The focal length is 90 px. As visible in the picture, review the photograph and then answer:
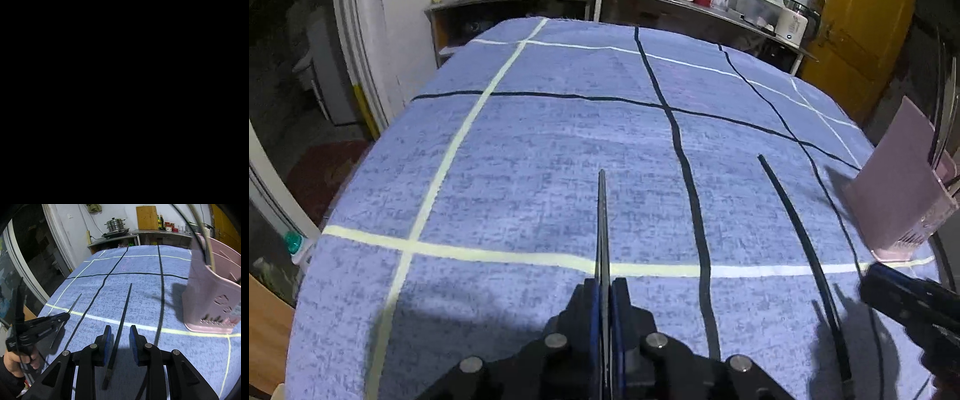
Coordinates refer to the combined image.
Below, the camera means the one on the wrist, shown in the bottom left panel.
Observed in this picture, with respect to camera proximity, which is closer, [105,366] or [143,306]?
[105,366]

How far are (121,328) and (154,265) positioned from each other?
0.228 metres

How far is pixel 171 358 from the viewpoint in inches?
2.37

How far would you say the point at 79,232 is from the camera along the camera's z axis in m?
0.892

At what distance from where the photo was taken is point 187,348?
10.4 cm

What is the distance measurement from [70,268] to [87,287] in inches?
48.81

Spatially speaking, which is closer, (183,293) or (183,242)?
(183,293)

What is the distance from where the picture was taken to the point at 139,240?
91.7 cm

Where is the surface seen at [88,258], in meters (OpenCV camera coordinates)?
(-0.190, -0.286, 0.490)

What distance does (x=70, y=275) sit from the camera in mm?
384

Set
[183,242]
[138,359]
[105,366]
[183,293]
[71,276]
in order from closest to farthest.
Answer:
[138,359], [105,366], [183,293], [71,276], [183,242]

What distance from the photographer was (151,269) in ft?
0.830

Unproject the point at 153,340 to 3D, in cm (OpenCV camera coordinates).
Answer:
(5.4, 5.5, 13.2)

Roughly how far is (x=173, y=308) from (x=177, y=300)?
2.4 cm

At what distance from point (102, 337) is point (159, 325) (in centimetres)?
9.9

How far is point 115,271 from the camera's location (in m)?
0.291

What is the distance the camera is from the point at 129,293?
8.35 inches
